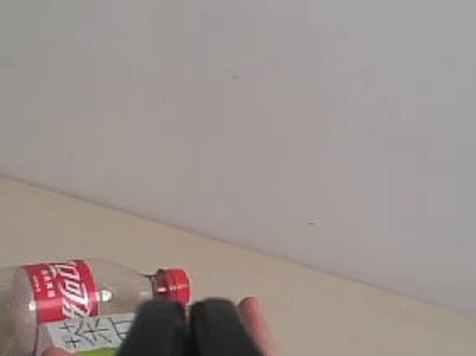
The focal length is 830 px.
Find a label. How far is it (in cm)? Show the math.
Location: (63, 287)
Edges: (34, 294), (95, 286)
Apparent span = sqrt((95 - 34)**2 + (294 - 286)**2) = 62 px
Physical span ~ 4.3 cm
Depth = focal length * physical span / apparent span = 830 * 4.3 / 62 = 57.6 cm
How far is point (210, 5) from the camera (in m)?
0.72
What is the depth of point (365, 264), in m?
0.75
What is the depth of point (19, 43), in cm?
79.5
